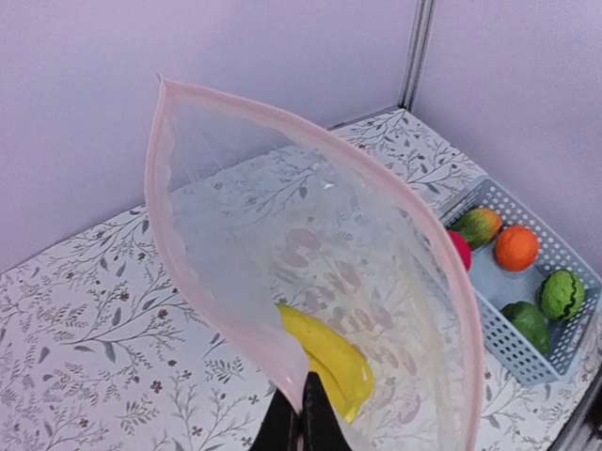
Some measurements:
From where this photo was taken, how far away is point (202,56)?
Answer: 43.4 cm
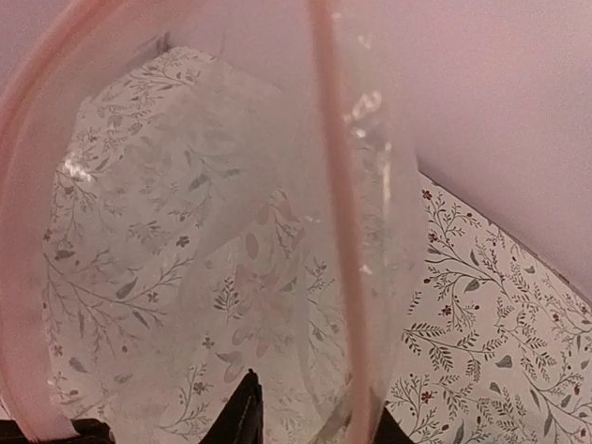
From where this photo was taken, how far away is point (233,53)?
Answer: 56.1 cm
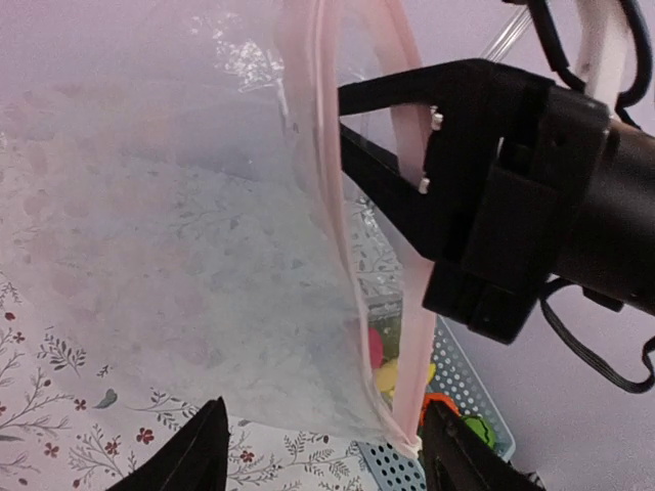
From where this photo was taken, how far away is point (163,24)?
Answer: 37.9 cm
